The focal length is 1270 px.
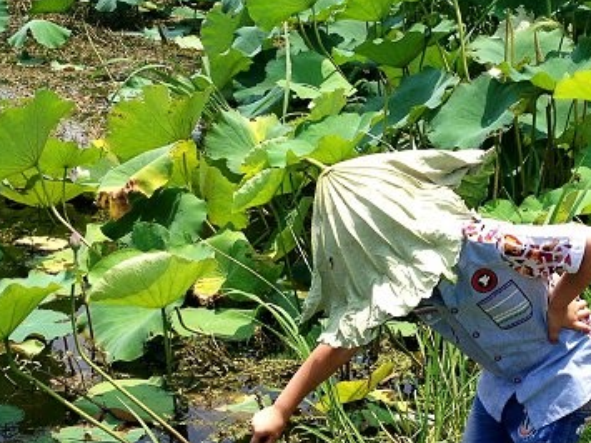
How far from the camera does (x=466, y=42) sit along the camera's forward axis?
13.6 ft

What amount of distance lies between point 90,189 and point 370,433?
1427 mm

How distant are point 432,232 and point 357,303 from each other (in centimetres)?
17

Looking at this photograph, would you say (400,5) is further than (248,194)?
Yes

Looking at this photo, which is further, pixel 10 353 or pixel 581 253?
pixel 10 353

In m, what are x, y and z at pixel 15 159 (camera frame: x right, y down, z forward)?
(-0.83, -0.18, 3.86)

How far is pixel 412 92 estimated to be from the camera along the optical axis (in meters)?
4.01

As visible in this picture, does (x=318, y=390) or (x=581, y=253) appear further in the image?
(x=318, y=390)

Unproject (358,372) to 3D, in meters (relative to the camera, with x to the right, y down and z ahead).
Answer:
(0.18, 0.43, 3.60)

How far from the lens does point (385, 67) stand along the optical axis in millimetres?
4365

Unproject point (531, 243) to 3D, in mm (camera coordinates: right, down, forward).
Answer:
(392, 37, 2080)

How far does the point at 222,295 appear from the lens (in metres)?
4.01

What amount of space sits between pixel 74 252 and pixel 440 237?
2422 mm

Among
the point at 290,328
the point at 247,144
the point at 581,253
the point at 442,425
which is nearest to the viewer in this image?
the point at 581,253

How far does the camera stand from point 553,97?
12.5 ft

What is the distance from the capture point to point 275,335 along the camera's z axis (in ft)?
13.0

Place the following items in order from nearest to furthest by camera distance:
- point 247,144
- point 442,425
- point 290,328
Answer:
point 442,425
point 290,328
point 247,144

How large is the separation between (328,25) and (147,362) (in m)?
1.78

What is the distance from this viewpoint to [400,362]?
3.60m

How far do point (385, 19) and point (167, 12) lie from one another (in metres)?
4.11

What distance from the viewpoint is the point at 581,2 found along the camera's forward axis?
4.20 meters

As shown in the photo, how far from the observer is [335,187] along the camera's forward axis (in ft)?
6.82

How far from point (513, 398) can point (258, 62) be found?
3196 millimetres
